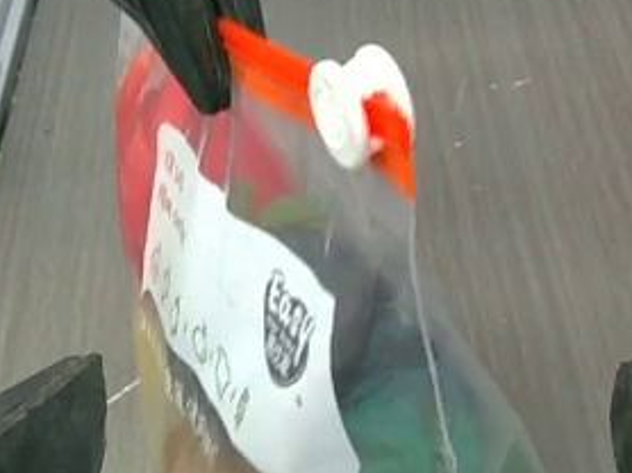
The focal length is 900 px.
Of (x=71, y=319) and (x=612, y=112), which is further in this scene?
(x=612, y=112)

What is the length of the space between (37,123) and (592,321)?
0.373m

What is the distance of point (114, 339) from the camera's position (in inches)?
18.64

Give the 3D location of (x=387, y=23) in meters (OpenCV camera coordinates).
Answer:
(0.050, -0.146, 0.618)

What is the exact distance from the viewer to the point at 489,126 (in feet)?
1.771

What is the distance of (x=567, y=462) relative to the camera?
1.297 feet

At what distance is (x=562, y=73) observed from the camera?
563 mm

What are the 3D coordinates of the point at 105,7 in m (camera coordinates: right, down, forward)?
(-0.153, -0.167, 0.670)

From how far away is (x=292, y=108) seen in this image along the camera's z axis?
6.32 inches

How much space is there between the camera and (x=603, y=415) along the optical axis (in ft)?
1.338

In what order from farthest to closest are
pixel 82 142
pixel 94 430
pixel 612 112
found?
pixel 82 142
pixel 612 112
pixel 94 430

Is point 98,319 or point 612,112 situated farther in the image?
point 612,112

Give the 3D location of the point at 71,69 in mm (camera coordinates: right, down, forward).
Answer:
(-167, -115, 629)

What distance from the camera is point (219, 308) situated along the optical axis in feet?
0.602

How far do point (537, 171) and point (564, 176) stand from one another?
0.016 meters

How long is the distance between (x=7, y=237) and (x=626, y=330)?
1.152ft

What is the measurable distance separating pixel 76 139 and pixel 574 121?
0.311 meters

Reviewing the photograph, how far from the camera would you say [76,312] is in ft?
1.602

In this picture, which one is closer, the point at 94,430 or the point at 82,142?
the point at 94,430

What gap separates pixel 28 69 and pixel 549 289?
0.393 metres

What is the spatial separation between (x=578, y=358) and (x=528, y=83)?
8.04 inches

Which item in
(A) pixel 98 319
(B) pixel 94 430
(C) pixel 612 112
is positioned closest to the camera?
(B) pixel 94 430

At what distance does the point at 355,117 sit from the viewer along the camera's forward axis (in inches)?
5.14
